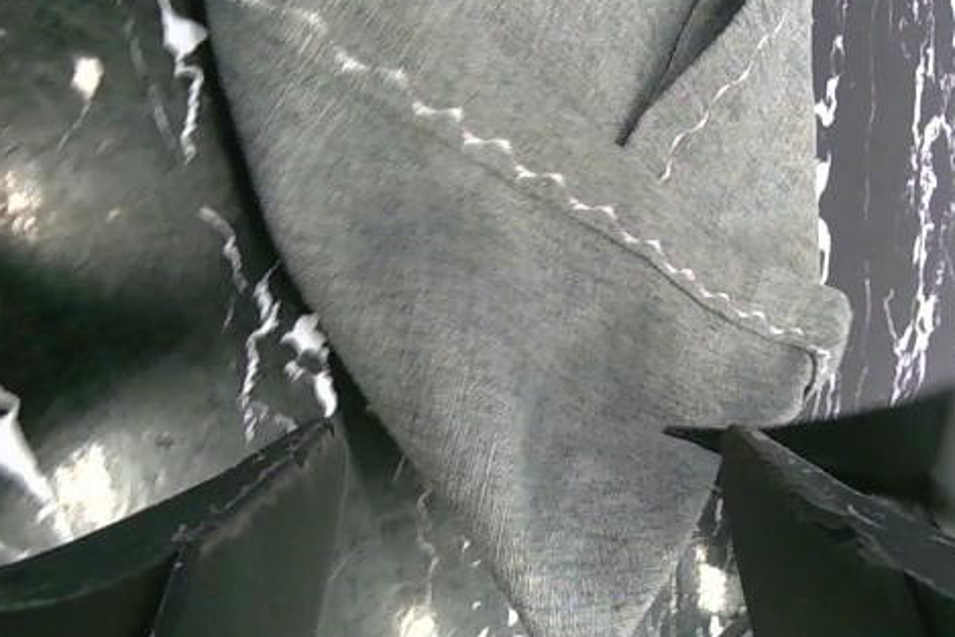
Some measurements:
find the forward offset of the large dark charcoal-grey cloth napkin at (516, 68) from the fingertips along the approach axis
about 11 cm
